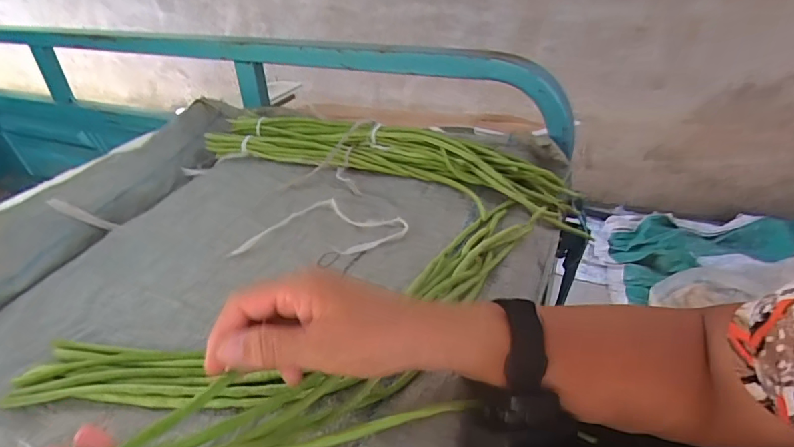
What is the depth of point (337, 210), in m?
0.499
